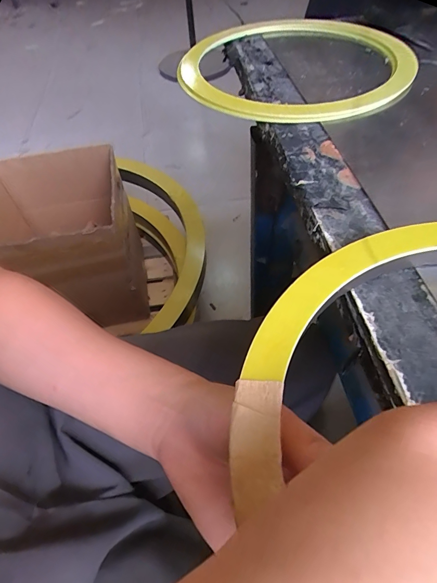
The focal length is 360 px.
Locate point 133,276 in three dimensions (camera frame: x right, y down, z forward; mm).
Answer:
(-203, -35, 851)

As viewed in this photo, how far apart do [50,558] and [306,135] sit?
0.353 metres

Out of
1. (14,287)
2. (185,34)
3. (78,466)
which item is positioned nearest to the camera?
(14,287)

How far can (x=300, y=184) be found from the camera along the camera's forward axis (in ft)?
0.806

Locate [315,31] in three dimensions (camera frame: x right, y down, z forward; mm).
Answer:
(105, -282, 387)

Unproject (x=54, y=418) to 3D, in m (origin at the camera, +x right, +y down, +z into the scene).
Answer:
(-0.147, 0.114, 0.319)

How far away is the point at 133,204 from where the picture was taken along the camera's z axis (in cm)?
104.4

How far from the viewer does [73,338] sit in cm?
25.2

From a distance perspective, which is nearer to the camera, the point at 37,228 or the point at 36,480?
the point at 36,480

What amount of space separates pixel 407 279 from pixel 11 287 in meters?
0.279

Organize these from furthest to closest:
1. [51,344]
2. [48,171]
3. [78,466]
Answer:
[48,171], [78,466], [51,344]

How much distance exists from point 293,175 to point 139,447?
0.678 feet

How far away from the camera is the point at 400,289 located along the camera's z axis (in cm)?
18.9

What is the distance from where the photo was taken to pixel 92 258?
2.408ft

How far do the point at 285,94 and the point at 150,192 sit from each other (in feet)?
2.756

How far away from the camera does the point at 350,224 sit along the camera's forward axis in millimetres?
223

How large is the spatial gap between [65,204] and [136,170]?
0.893 ft

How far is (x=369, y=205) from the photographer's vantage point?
229 millimetres

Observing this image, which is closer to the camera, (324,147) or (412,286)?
(412,286)

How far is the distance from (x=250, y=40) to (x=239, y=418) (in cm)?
42.0

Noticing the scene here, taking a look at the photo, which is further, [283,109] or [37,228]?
[37,228]

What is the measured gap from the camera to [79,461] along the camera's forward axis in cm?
32.1

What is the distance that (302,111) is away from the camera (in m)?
0.296
